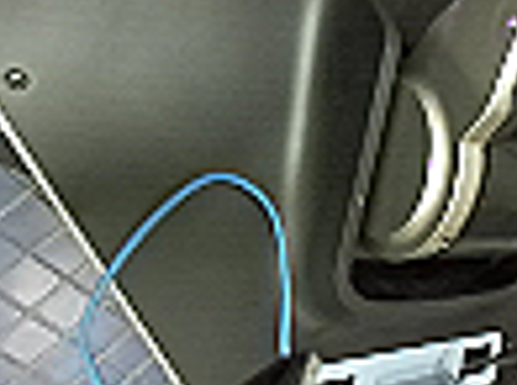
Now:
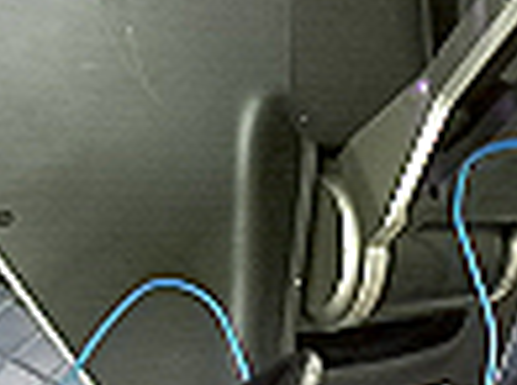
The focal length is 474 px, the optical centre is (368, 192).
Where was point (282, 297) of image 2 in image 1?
[342, 218]
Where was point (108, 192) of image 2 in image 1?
[146, 66]
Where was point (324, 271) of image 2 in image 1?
[394, 190]
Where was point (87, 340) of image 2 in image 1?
[115, 242]
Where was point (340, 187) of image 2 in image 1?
[424, 86]
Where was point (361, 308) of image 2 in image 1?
[438, 240]
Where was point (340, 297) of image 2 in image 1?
[415, 225]
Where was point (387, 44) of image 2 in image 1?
out of view
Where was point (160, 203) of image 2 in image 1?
[208, 88]
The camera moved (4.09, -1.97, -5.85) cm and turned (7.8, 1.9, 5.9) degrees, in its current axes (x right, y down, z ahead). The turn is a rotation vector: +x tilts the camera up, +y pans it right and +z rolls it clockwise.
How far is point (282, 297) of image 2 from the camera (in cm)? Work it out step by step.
In image 1: (342, 218)
Lens distortion: small
Corrected for the turn = (342, 218) rotated by (-7.8, -1.9, -5.9) degrees = (332, 287)
Disparity in x = 332 − 282 = 50 px
Pixels from centre = 332 − 368 = -36 px
Depth = (focal length × move right − pixels from centre × move ahead) ÷ disparity = (474 × 4.09 − (-36) × (-5.85)) ÷ 50 = (1938.66 − 210.6) ÷ 50 = 1728.06 ÷ 50 = 34.6 cm
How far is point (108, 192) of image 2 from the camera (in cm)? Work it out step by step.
In image 1: (146, 66)
Lens distortion: small
Corrected for the turn = (146, 66) rotated by (-7.8, -1.9, -5.9) degrees = (123, 155)
Disparity in y = 155 − 192 = -37 px
Pixels from centre = 155 − 192 = -37 px
Depth = (focal length × move down − pixels from centre × move ahead) ÷ disparity = (474 × (-1.97) − (-37) × (-5.85)) ÷ (-37) = (-933.78 − 216.45) ÷ (-37) = -1150.23 ÷ (-37) = 31.1 cm
